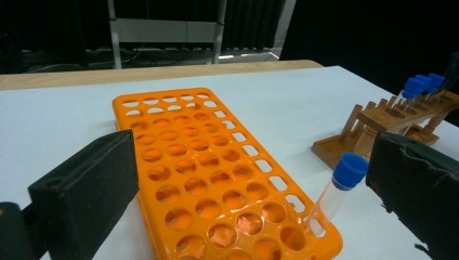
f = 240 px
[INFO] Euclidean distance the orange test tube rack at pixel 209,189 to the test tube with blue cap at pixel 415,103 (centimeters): 30.0
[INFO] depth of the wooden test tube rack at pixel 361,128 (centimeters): 33.4
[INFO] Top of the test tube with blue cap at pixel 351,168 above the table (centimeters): 11.6
